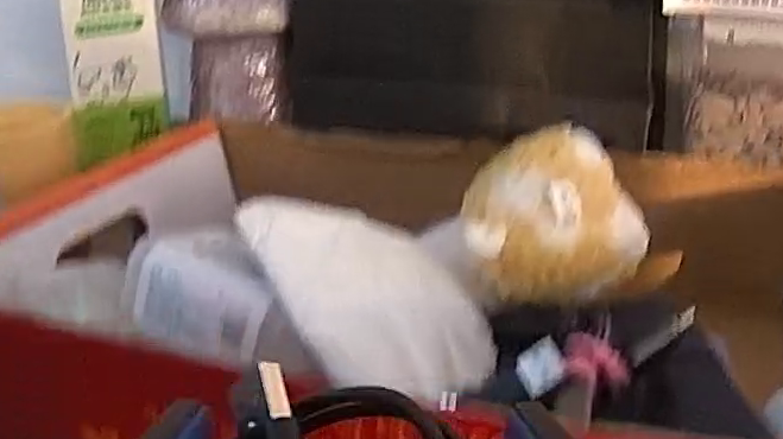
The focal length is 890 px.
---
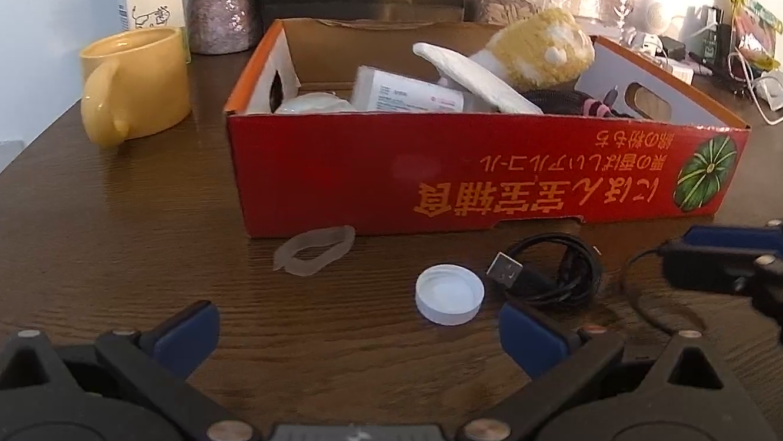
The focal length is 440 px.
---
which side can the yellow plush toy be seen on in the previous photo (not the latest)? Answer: Right
